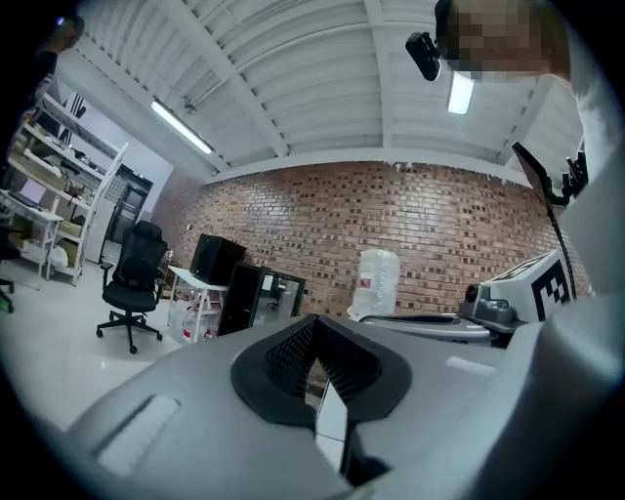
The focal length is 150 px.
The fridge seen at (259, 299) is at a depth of 98 cm.
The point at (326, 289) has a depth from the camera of 122 cm.
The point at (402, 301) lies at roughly 100 cm from the camera.
